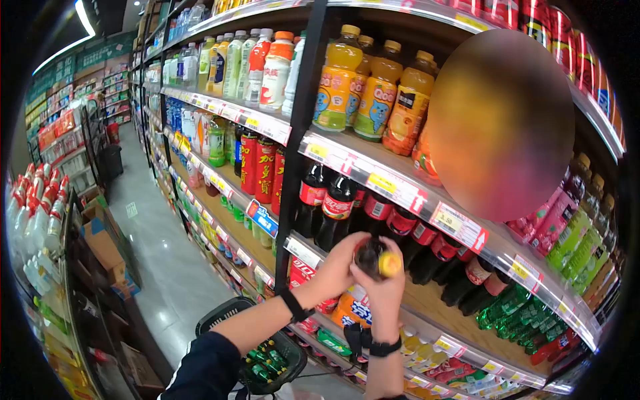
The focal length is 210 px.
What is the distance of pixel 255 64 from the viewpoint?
1.241 feet

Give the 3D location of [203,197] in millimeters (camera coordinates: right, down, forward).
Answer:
(-679, -36, 1040)

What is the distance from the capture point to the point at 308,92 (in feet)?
1.031

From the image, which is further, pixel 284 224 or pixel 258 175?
pixel 258 175

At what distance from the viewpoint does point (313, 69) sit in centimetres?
29.1

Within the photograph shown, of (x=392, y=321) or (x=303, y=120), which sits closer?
(x=392, y=321)

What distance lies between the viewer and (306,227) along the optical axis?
50.2 cm

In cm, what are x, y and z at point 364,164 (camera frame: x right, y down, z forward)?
(7.0, -6.5, 32.3)

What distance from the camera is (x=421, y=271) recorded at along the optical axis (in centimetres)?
44.4

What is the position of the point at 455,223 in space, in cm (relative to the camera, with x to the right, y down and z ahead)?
(20.0, 2.9, 25.7)

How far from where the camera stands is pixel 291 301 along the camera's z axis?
305 millimetres

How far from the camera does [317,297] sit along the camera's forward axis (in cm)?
31.2

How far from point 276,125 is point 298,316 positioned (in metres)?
0.363

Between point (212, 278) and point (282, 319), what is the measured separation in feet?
4.826

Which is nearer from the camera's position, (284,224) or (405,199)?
(405,199)

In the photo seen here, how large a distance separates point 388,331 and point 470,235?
19.7 centimetres

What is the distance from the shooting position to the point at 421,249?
0.433 metres

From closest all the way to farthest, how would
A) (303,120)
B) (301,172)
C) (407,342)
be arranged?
(303,120)
(301,172)
(407,342)

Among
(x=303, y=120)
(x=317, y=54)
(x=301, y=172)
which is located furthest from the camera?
(x=301, y=172)

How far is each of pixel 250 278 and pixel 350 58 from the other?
103.6 cm

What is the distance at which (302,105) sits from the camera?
13.01 inches

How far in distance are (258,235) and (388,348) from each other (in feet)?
2.269

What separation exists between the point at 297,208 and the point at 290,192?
48 millimetres
